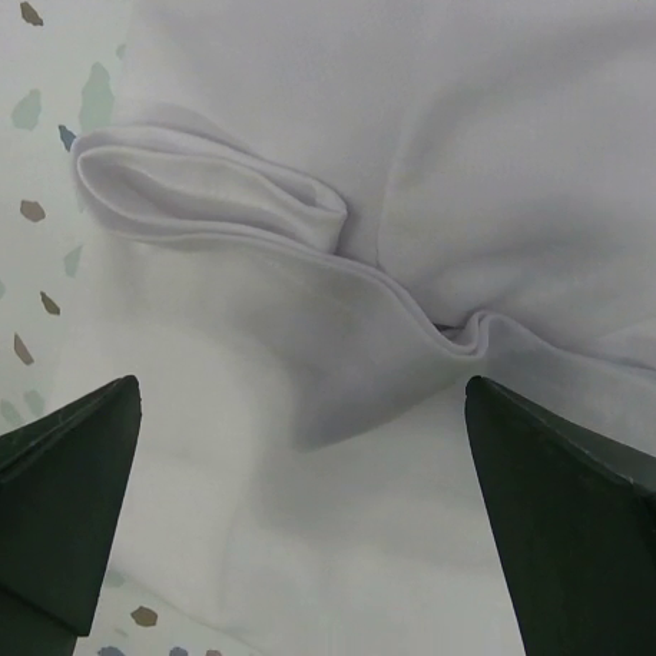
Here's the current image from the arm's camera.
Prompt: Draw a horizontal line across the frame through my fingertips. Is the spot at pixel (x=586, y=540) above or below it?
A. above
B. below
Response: B

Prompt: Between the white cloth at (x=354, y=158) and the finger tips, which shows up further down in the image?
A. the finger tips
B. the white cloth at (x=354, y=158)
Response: A

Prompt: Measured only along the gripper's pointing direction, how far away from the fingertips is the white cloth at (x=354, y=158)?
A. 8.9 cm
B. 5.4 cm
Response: B

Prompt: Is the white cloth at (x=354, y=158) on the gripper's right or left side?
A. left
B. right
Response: B

